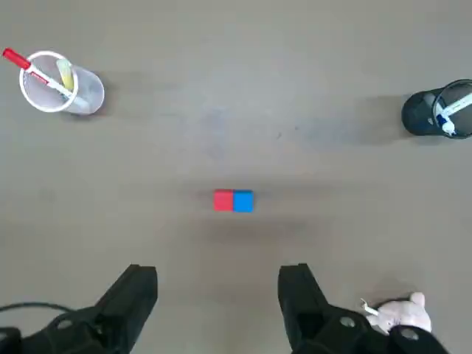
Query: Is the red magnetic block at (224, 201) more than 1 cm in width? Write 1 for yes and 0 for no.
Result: 1
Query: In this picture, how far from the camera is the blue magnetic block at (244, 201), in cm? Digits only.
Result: 52.2
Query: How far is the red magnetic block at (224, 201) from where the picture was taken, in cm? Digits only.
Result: 52.2
